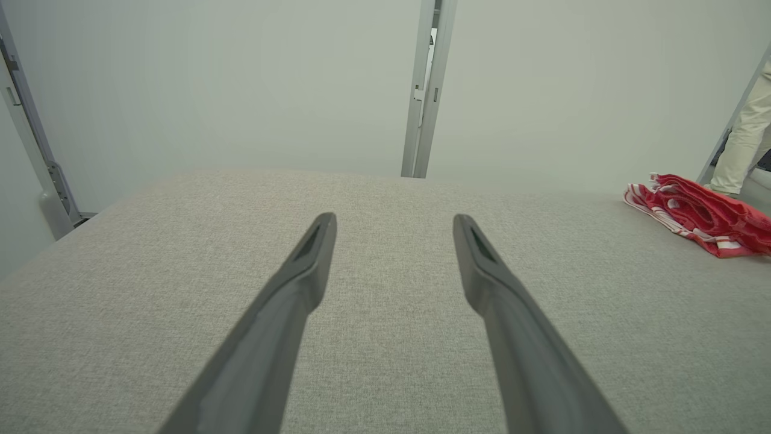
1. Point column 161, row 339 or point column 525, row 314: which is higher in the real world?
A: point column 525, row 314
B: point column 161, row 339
A
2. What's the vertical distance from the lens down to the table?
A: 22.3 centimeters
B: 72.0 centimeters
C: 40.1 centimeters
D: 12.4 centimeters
A
